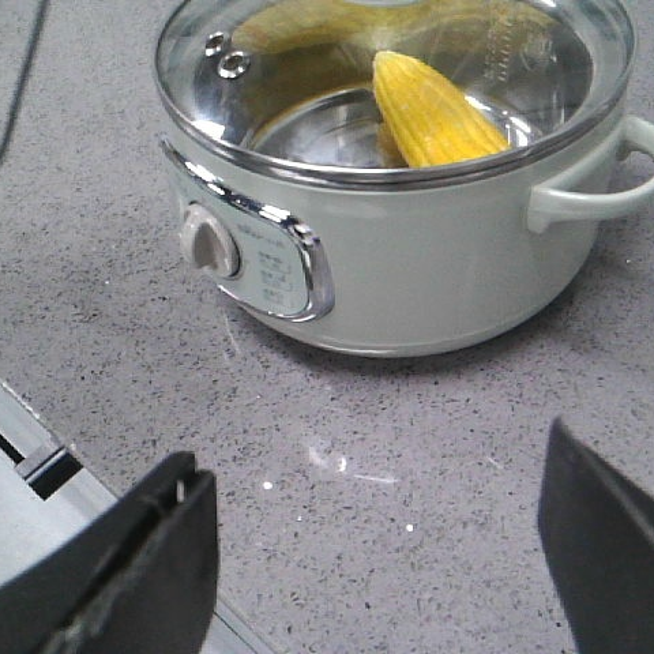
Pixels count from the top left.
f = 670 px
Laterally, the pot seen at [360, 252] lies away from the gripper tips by 0.5 cm to the left.
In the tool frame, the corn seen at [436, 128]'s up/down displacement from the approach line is 3.6 cm up.
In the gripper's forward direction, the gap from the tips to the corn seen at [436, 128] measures 27.8 cm.
